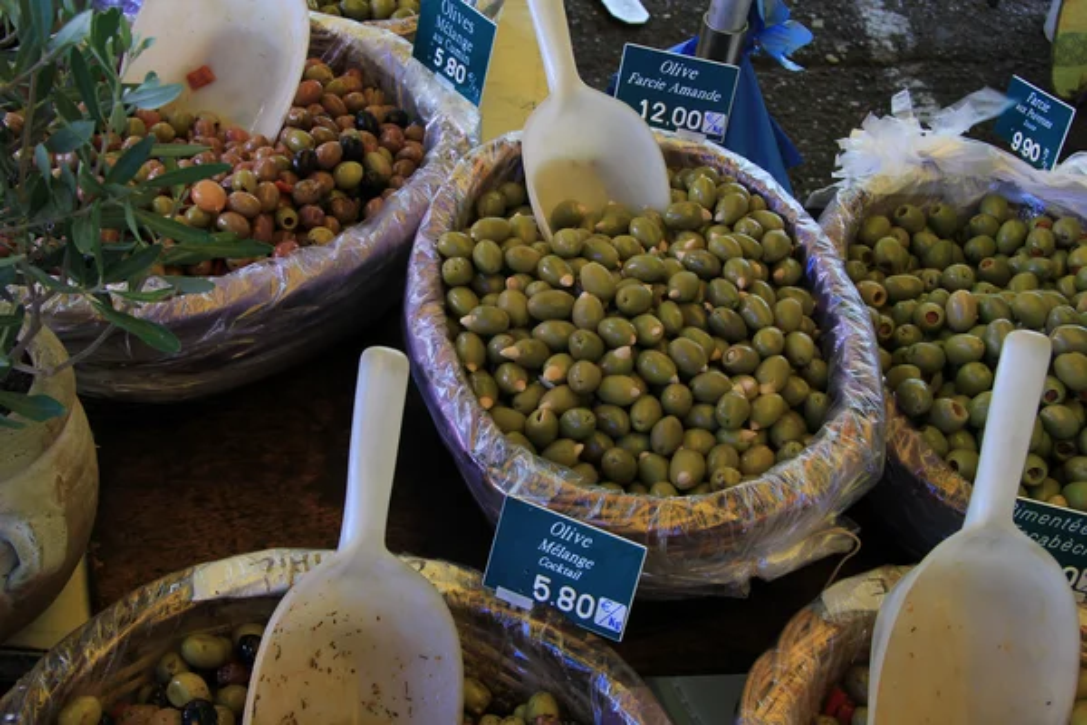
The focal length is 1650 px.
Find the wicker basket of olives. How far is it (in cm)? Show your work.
Location: (651, 367)
Edge pixels: (415, 243), (872, 479)
Size in pixels = √((872 - 415)² + (479 - 243)²) = 514 px
True size ≈ 32.0 cm
Depth = focal length · true size / size in pixels = 1650 · 32.0 / 514 = 102.7 cm
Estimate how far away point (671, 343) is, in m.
1.037
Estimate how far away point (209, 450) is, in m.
1.081
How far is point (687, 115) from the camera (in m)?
1.209
